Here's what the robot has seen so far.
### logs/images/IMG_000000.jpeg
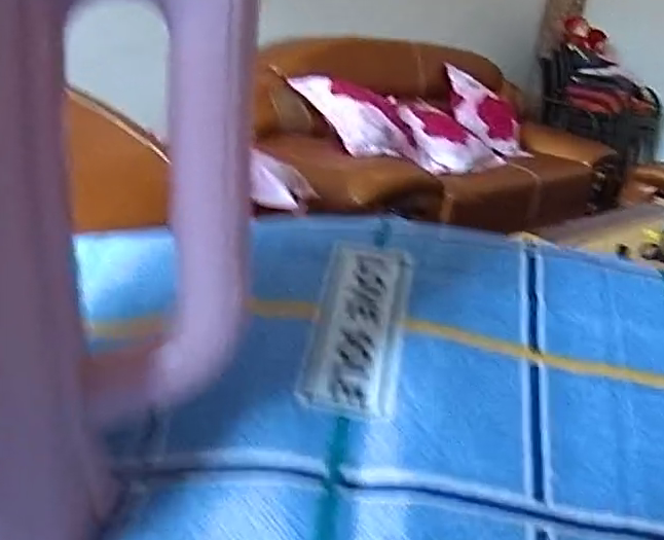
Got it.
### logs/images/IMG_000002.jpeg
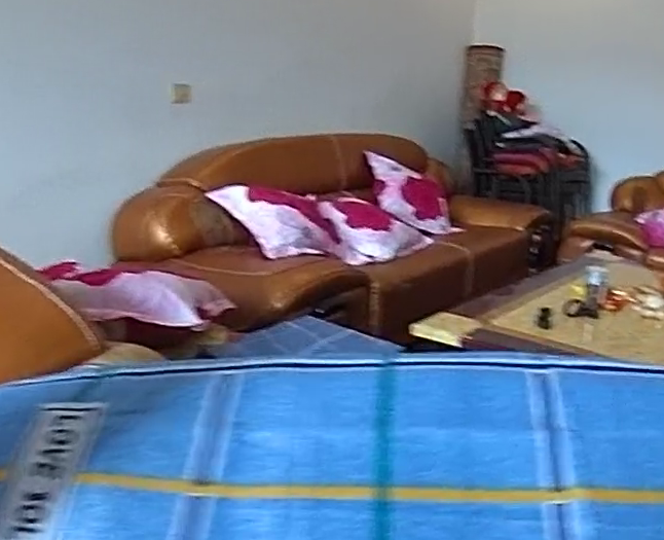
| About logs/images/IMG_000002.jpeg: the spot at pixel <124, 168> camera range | 243.8 centimeters |
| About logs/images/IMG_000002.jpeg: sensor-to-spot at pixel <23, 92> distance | 205.0 centimeters |
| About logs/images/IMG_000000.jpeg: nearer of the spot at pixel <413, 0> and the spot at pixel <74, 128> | the spot at pixel <74, 128> |
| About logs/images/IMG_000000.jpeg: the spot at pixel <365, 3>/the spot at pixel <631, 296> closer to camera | the spot at pixel <631, 296> |
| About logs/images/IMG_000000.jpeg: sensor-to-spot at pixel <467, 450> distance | 22.3 centimeters |
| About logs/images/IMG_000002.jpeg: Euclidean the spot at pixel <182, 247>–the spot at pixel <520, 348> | 132.9 centimeters |
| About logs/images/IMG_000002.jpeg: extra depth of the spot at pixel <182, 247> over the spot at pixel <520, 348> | 88.1 centimeters |
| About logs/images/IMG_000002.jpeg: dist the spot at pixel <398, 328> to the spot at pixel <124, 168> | 126.0 centimeters |
